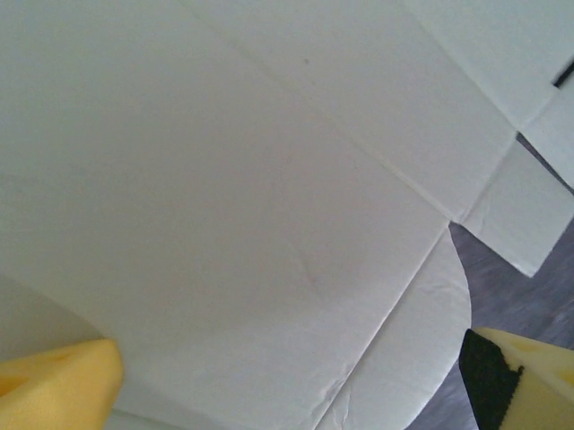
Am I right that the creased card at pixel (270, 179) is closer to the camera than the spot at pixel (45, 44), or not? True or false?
false

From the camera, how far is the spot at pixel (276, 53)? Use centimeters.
About 9.1 cm.

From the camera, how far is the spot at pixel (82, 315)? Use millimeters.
Estimated at 91 mm.

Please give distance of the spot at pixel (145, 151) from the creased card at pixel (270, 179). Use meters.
The distance is about 0.033 m.

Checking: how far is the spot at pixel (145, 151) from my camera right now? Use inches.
Maybe 3.4 in.

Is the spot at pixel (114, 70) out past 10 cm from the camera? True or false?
false

